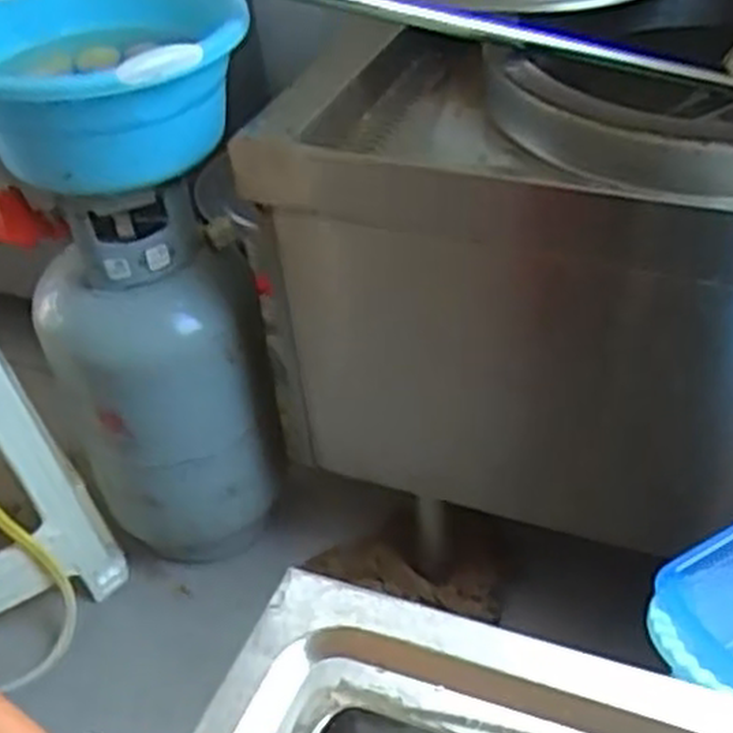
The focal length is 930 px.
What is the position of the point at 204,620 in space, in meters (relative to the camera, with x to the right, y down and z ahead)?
(-0.253, 0.400, 1.431)

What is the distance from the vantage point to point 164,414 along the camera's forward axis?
4.193 feet

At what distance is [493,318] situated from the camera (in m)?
1.067

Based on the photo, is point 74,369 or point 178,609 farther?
point 178,609

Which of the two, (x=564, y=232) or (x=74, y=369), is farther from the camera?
(x=74, y=369)

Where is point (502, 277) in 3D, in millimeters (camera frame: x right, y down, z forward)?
(148, -91, 1020)

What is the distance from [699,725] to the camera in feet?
1.562

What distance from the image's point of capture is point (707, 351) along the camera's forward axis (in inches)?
38.22

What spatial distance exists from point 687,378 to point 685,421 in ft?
0.194

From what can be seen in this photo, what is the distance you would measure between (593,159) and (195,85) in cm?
42.5

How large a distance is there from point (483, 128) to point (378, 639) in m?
0.731

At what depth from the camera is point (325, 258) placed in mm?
1084

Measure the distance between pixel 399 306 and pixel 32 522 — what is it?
660 millimetres

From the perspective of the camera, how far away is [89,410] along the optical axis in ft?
4.201

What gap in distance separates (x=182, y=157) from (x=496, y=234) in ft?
1.175

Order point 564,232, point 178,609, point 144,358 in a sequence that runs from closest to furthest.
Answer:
point 564,232
point 144,358
point 178,609

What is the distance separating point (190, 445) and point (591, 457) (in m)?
0.548

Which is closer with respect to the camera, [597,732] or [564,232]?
[597,732]

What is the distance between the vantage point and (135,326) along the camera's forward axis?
4.017 feet

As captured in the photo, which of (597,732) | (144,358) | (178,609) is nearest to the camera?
(597,732)

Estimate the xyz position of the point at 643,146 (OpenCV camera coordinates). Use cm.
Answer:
(28.5, -22.0, 98.4)

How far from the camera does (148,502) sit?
1363mm

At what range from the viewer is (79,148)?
3.371 ft
